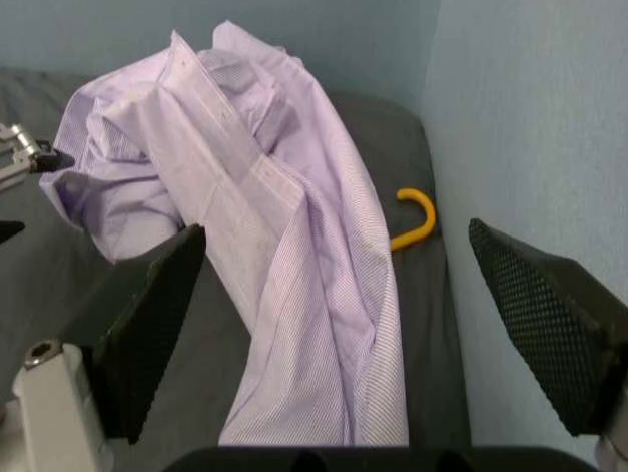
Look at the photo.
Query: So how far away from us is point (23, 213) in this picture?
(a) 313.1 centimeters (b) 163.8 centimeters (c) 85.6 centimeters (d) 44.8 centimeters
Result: d
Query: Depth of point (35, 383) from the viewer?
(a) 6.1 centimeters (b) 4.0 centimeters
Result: a
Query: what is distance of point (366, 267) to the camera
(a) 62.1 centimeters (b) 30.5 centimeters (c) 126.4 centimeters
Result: b
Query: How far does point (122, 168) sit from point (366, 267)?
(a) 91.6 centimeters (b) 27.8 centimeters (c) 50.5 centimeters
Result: b
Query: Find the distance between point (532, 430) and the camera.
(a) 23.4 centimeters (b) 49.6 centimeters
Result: a
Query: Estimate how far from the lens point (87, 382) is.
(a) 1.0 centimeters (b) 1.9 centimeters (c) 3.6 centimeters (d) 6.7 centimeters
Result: d
